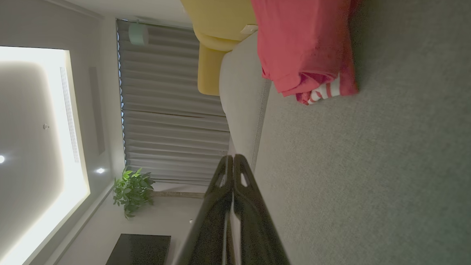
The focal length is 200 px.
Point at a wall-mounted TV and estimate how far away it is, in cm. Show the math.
Location: (139, 254)
Endpoints: (110, 255), (166, 255)
Span in the image = 166 - 110 = 56 px
Real span ≈ 69.9 cm
Distance = focal length * real span / span in the image = 200 * 69.9 / 56 = 249.6 cm
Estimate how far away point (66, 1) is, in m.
2.253
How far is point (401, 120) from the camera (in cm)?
12.7
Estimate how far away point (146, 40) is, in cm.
297.0
